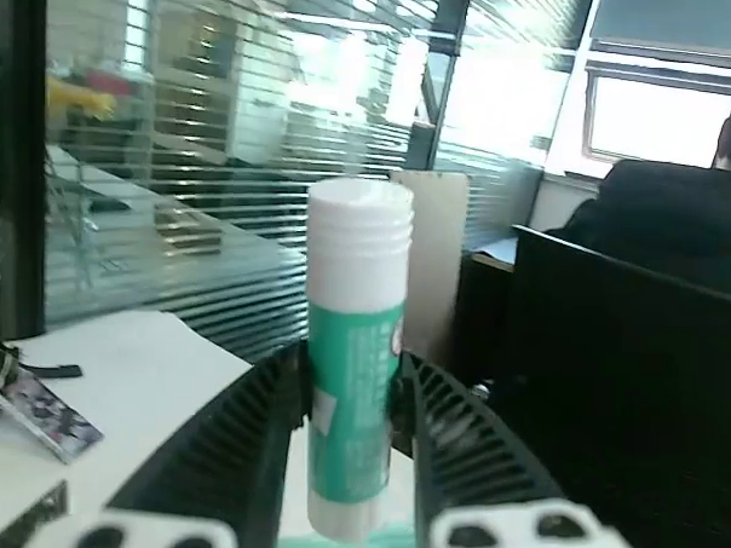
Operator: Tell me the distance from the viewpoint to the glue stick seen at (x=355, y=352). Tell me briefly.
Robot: Depth: 12.0 centimetres.
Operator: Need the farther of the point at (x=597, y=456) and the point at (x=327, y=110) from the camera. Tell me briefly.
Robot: The point at (x=327, y=110).
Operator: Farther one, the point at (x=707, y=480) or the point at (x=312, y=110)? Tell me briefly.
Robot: I'd go with the point at (x=312, y=110).
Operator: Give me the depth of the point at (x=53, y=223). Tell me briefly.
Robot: 73.3 centimetres.
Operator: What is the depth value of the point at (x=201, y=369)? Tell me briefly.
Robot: It's roughly 71.0 centimetres from the lens.
